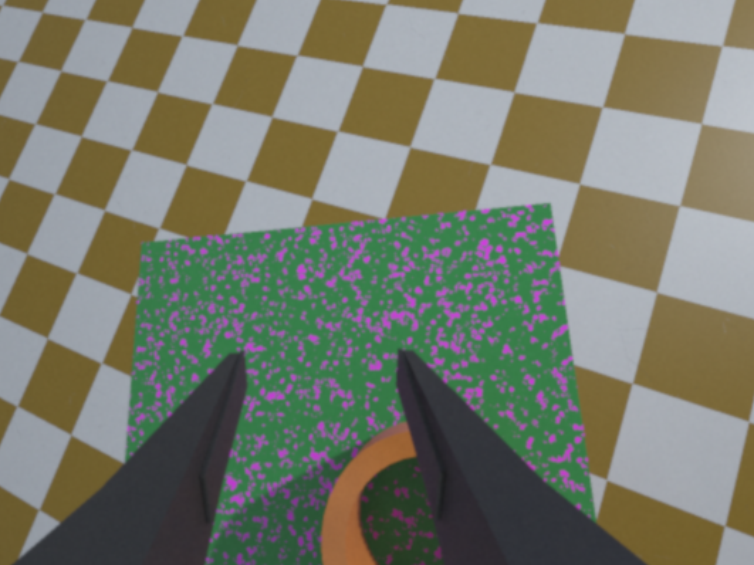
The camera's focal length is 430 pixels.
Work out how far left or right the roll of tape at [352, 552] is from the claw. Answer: Right: 0.6 inches
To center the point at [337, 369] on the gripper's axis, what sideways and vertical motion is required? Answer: Right: 0.4 inches; down: 3.3 inches
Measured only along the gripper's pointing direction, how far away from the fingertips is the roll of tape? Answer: About 2.0 inches
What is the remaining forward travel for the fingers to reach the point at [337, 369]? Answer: About 5.1 inches
